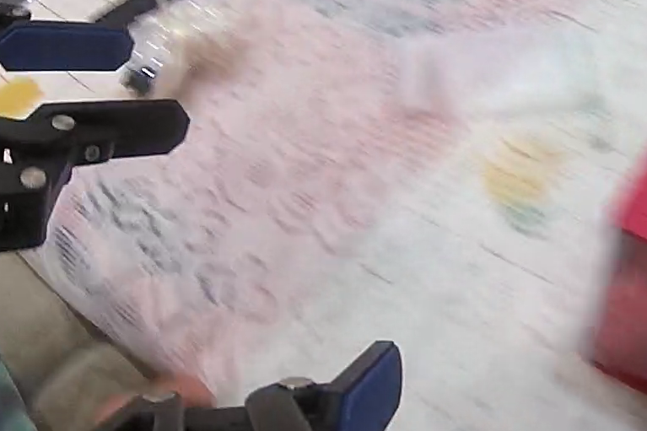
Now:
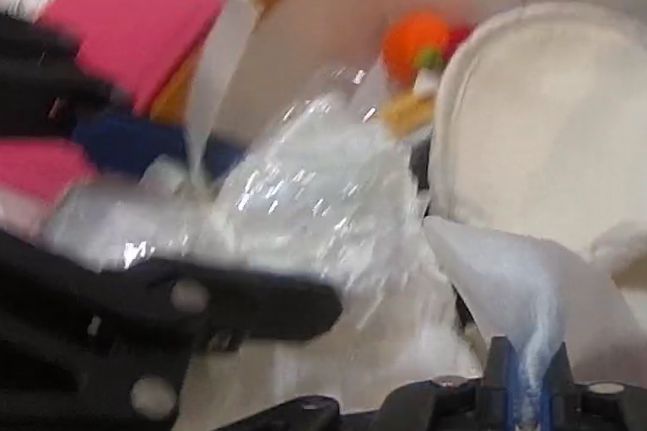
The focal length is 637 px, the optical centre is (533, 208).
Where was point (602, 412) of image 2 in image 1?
on the gripper
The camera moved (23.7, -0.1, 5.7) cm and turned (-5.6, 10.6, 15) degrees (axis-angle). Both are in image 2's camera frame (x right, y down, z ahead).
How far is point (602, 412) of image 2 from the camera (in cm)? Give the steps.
Match in image 1: it moves with the camera, so can't triangulate
Depth by eye ≈ 9.5 cm
